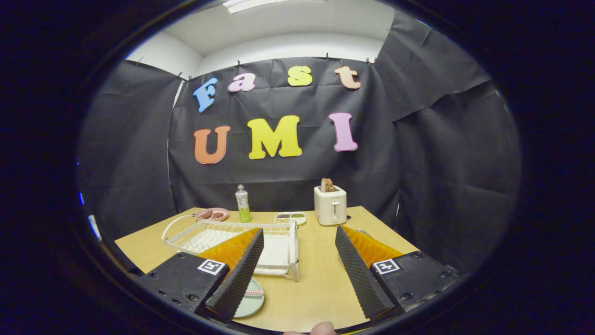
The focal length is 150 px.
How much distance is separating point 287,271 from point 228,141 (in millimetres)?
878

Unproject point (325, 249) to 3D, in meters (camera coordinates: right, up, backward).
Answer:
(0.071, -0.270, -0.390)

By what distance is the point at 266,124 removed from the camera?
2.852 ft

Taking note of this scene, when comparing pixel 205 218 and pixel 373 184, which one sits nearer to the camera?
pixel 205 218

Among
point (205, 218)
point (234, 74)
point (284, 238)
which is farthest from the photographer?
point (234, 74)

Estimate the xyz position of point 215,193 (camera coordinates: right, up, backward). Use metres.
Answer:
(-0.571, -0.165, -0.863)

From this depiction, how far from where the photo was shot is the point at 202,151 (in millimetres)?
852

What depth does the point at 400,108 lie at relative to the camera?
0.726 m

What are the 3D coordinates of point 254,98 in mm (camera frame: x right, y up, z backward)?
(-314, 561, -854)

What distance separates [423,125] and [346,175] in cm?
60.2

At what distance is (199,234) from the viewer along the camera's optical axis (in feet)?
1.481

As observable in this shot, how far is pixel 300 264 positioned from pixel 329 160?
0.692 metres

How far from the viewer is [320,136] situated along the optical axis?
0.882 meters

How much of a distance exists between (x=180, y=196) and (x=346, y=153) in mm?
1251

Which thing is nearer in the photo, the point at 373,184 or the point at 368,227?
the point at 368,227

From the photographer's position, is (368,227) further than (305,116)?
No

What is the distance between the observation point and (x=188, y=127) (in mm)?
839

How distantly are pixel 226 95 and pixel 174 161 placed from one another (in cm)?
69.1

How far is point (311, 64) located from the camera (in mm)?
850

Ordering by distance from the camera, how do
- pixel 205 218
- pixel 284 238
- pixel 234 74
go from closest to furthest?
1. pixel 284 238
2. pixel 205 218
3. pixel 234 74

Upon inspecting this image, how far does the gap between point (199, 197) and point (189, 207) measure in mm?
155

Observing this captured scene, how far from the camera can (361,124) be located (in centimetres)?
87.6

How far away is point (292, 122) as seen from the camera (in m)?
0.876
